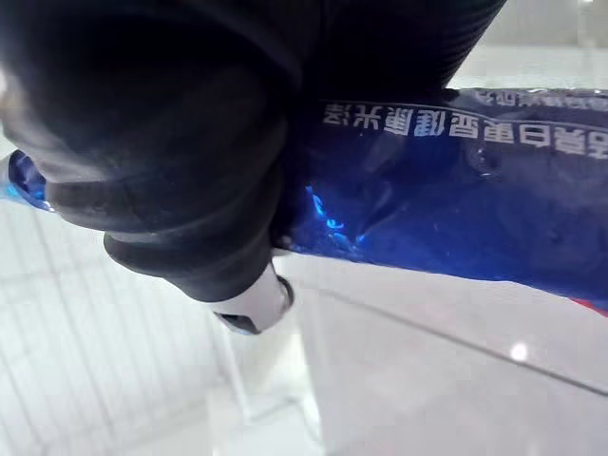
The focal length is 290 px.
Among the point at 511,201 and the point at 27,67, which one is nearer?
the point at 27,67

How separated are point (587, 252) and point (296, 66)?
75mm

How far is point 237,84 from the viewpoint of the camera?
0.198 ft

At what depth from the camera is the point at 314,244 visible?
8.8 cm

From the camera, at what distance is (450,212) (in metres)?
0.07

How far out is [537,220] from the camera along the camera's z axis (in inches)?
2.53

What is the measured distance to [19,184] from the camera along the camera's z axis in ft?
0.41

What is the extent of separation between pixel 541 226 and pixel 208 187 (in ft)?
0.25

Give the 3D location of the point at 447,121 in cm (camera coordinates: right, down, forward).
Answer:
(3.9, -3.1, 7.4)

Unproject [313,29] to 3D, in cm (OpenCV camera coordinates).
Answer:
(0.3, -4.4, 6.0)

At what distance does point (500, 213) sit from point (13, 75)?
0.10 metres

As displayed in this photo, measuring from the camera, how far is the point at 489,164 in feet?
0.22

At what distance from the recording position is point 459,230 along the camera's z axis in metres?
0.07

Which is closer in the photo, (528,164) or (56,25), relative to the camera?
(56,25)

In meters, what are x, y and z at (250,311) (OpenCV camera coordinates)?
(-0.017, 0.026, 0.106)

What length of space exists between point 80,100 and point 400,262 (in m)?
0.08

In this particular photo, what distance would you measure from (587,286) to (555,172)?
0.093ft

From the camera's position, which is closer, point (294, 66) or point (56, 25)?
point (56, 25)

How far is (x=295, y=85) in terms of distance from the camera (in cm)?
6.9

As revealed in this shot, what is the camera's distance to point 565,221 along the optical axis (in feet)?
0.20

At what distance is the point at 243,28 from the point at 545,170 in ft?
0.22
